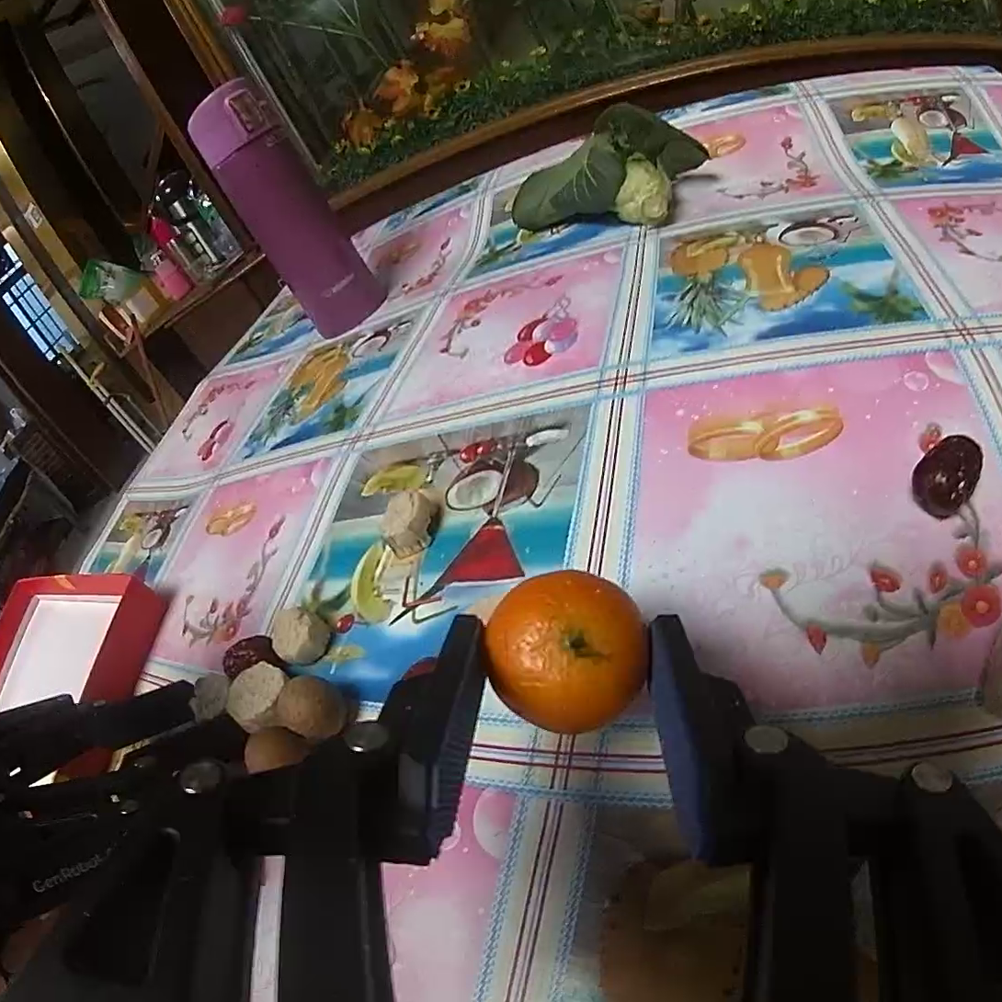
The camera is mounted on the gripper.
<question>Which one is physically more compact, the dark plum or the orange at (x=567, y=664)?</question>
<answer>dark plum</answer>
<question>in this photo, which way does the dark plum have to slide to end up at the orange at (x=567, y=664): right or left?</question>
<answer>left</answer>
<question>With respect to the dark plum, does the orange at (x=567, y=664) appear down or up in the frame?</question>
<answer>down</answer>
